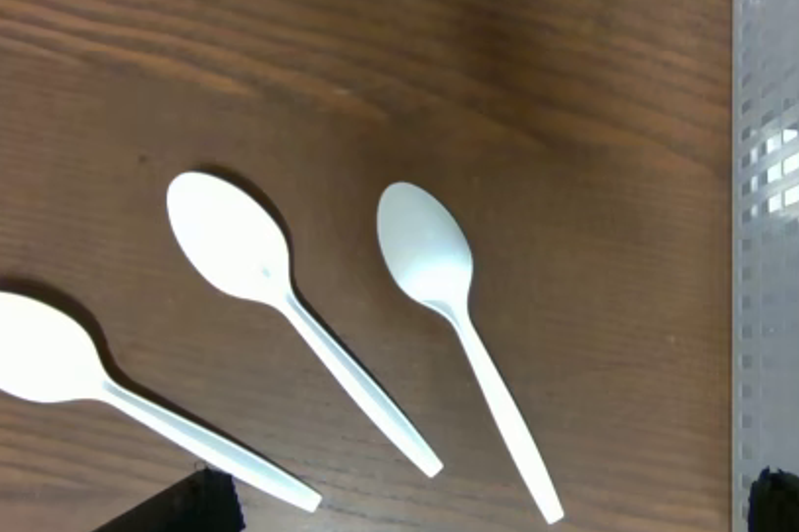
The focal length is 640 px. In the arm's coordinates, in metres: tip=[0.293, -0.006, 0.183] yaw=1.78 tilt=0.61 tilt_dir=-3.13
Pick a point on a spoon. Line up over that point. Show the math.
Spoon: pixel (26, 348)
Where the gripper would land: (423, 412)
Gap right in the image ≈ -0.165 m
Gap up in the image ≈ 0.025 m
Image right, in the arm's axes = (cos(yaw), sin(yaw)) = (cos(1.78), sin(1.78)) = (-0.208, 0.978)
Image up, in the arm's axes = (-sin(yaw), cos(yaw)) = (-0.978, -0.208)
Move = gap right · image right + gap up · image up = -0.165 · (-0.208, 0.978) + 0.025 · (-0.978, -0.208) = (0.010, -0.167) m
New position = tip + move = (0.293, -0.006) + (0.010, -0.167) = (0.303, -0.173) m
Distance to move = √(0.010² + (-0.167)²) = 0.167 m
Already lined up (within 0.02 m)? 0.167 ≥ 0.02, so no
